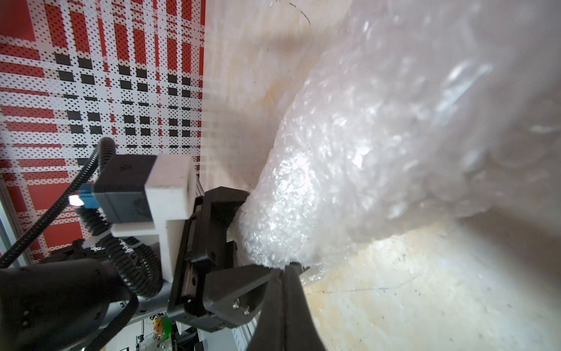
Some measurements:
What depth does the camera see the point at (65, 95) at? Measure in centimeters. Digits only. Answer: 44.2
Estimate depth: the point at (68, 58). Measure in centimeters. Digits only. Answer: 42.6
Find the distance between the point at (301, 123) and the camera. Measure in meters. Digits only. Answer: 0.085
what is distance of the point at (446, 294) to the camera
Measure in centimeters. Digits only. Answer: 10.5
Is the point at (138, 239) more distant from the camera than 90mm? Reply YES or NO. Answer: YES
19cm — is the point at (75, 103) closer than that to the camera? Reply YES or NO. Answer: NO
